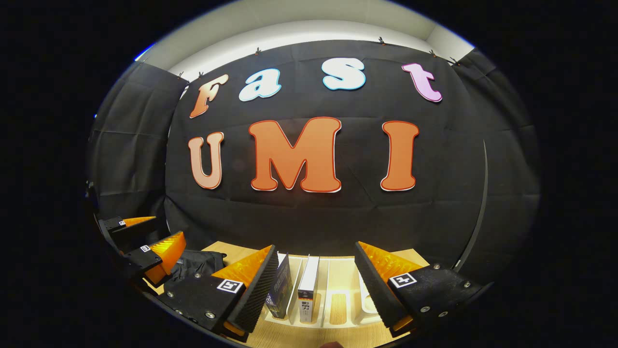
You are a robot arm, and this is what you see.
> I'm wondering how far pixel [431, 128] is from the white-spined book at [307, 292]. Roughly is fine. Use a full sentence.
The distance from the white-spined book at [307, 292] to pixel [431, 128] is 78 cm.
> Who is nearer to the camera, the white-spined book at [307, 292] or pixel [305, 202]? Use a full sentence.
From the camera's viewpoint, the closer of the white-spined book at [307, 292] and pixel [305, 202] is the white-spined book at [307, 292].
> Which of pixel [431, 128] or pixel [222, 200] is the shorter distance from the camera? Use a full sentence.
Between pixel [431, 128] and pixel [222, 200], the one closer to the camera is pixel [431, 128].
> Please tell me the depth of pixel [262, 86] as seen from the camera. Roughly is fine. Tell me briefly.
The z-distance from the camera to pixel [262, 86] is 55 cm.
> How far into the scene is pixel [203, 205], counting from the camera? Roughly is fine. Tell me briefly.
The range from the camera to pixel [203, 205] is 68 cm.
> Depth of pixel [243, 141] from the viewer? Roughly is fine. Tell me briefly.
Along the camera's viewing axis, pixel [243, 141] is 58 cm out.
